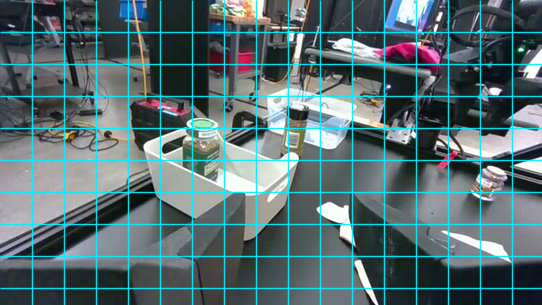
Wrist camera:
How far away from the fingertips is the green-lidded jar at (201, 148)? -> 305 millimetres
